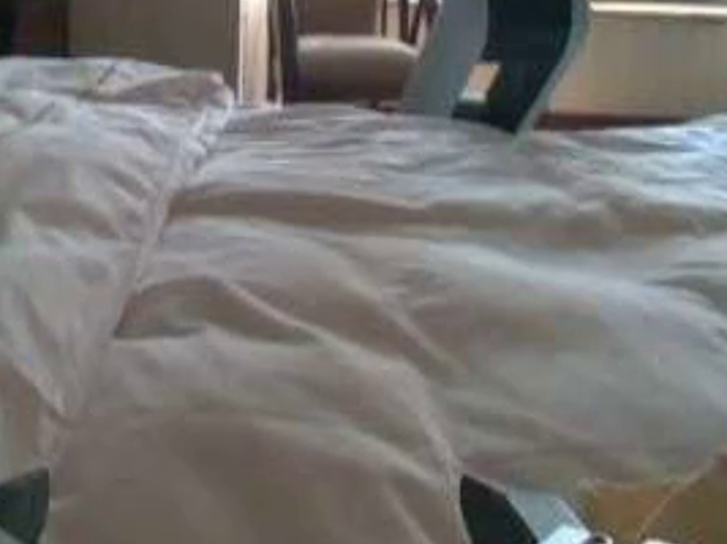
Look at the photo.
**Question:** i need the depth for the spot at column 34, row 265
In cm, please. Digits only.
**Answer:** 66.7

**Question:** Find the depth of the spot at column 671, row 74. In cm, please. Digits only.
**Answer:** 447.0

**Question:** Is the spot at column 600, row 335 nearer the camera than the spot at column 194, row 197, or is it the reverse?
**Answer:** spot at column 600, row 335

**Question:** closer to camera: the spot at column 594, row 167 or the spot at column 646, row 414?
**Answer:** spot at column 646, row 414

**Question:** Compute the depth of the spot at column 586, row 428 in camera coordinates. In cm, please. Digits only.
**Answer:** 64.9

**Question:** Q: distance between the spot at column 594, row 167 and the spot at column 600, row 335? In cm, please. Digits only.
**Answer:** 59.8

